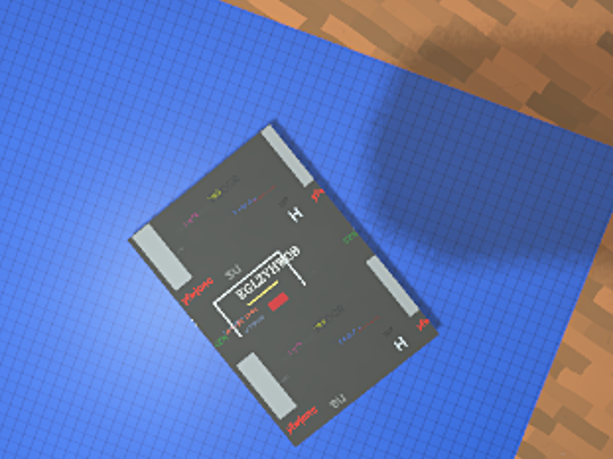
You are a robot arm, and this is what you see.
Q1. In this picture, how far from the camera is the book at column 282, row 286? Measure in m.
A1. 0.403 m

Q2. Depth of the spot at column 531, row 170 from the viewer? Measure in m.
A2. 0.423 m

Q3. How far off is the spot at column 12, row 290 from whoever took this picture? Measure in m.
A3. 0.408 m

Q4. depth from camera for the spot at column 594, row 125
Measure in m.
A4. 0.424 m

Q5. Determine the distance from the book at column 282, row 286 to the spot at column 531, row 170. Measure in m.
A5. 0.189 m

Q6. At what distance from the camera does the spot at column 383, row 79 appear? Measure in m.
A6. 0.411 m

